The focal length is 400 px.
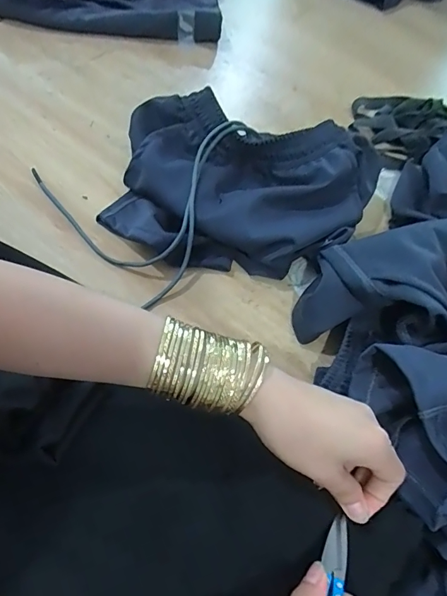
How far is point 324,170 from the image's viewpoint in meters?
0.489

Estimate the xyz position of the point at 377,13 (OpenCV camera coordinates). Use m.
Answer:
(0.229, -0.447, 0.798)

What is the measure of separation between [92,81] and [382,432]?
58.1 cm

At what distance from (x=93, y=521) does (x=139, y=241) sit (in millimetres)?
292

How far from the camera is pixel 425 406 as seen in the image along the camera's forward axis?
1.046 feet

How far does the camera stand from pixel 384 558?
10.88 inches

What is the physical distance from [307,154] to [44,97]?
0.356m

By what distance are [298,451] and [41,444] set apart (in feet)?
0.636

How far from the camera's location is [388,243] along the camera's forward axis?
17.34 inches

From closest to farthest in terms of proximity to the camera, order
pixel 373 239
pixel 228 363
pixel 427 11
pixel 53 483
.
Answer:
pixel 228 363 < pixel 53 483 < pixel 373 239 < pixel 427 11

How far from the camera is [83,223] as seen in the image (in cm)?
47.4

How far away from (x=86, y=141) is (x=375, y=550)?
0.533 m

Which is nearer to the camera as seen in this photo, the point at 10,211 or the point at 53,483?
the point at 53,483

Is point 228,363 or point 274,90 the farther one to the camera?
point 274,90

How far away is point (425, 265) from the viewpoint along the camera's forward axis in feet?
1.324

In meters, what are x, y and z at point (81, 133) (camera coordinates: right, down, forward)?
(-0.194, -0.204, 0.535)

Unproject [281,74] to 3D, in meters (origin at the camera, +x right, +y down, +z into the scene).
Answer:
(0.067, -0.313, 0.674)

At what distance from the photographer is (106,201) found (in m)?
0.485

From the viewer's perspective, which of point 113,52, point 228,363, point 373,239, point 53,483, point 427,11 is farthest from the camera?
point 427,11

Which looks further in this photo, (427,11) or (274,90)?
(427,11)

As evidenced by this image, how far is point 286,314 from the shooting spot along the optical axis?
0.471m

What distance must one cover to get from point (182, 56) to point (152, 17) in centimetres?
6.4

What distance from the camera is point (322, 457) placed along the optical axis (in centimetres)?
25.2
